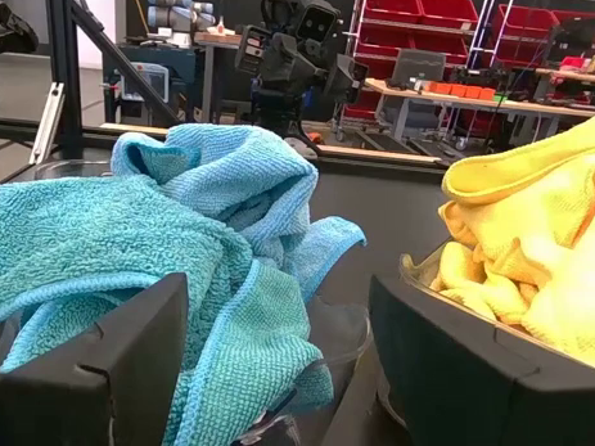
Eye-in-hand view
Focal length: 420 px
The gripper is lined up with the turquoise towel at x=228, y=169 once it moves 0.7 in left and 0.1 in up.
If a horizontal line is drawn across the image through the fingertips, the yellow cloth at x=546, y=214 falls above it.
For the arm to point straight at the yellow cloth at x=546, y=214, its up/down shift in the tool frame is 1.4 in down.
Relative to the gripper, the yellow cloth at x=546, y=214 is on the right.
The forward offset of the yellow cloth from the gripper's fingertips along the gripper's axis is 6.1 in.
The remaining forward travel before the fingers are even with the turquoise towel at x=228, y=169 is 4.7 in.
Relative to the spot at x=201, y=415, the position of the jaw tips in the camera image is higher.
